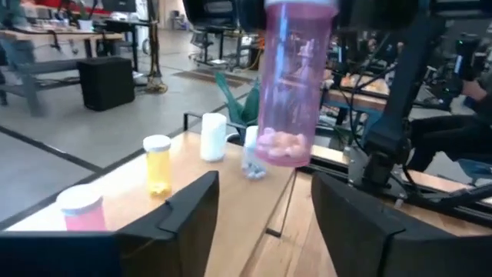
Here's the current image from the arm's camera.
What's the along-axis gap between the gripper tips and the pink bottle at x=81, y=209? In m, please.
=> 0.042 m
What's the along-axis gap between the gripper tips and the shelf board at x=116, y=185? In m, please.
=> 0.151 m
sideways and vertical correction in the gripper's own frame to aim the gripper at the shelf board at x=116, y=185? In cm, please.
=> left by 16.0 cm / down by 8.9 cm
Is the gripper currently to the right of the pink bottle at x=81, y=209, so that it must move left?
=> yes
